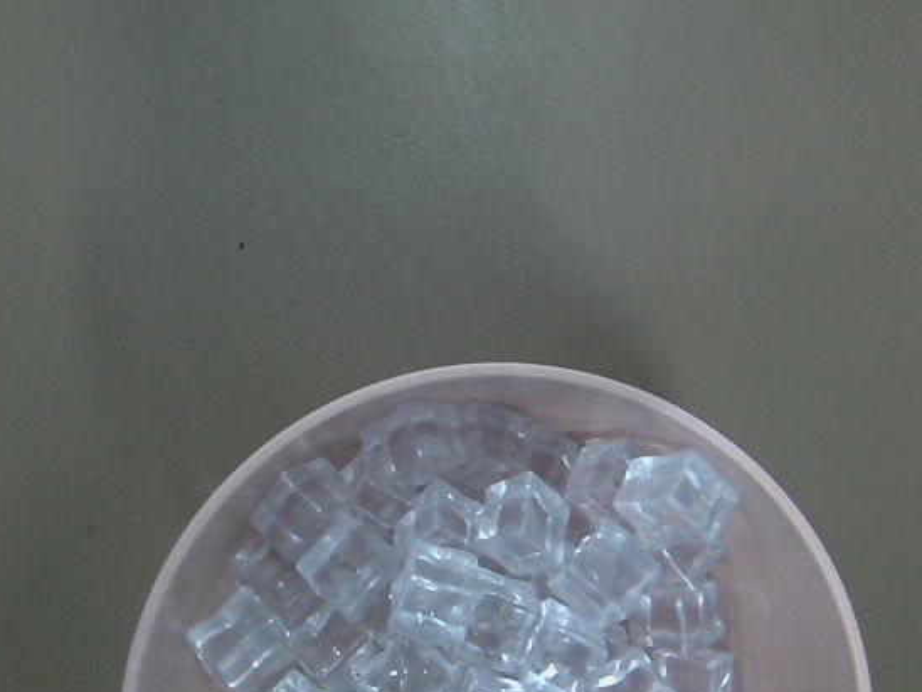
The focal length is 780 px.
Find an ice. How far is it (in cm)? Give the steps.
Pixel: (243, 644)
Edge pixels: (210, 672), (274, 615)
Apparent size = sqrt((274 - 210)^2 + (672 - 615)^2) = 86 px
Actual size ≈ 2.5 cm
Depth = focal length * actual size / apparent size = 780 * 2.5 / 86 = 22.7 cm
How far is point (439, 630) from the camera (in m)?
0.237
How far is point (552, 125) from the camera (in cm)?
30.0
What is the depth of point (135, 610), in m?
0.301
